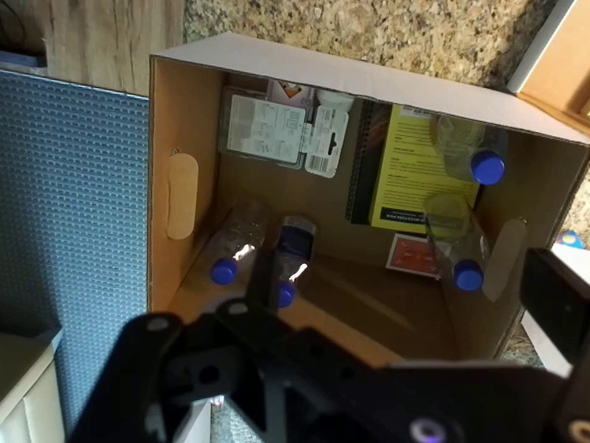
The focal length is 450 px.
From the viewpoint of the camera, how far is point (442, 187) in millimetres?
620

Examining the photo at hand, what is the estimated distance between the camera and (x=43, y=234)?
1.809 m

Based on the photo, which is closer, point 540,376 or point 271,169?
point 540,376

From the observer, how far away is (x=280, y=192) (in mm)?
695

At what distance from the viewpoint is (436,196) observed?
62.3cm

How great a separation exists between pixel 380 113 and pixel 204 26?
0.261 metres

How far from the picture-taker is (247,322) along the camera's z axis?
110mm

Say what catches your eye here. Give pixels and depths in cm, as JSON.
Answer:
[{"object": "red card pack", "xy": [412, 253], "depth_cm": 69.9}, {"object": "yellow pack", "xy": [405, 173], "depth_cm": 61.8}]

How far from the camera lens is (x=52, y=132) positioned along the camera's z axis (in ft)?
5.286

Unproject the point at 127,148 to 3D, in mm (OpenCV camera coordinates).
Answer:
(-579, -253, 1600)

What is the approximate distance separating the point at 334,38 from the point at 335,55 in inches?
0.82

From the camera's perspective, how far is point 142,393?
87 mm

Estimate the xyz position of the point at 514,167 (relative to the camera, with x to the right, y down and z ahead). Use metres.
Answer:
(0.260, -0.065, 0.521)

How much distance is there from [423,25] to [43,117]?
1447mm

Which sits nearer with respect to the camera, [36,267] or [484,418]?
[484,418]

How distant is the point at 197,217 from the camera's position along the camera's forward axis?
616 millimetres

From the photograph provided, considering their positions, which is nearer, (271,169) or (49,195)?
(271,169)

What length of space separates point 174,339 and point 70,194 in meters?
1.801
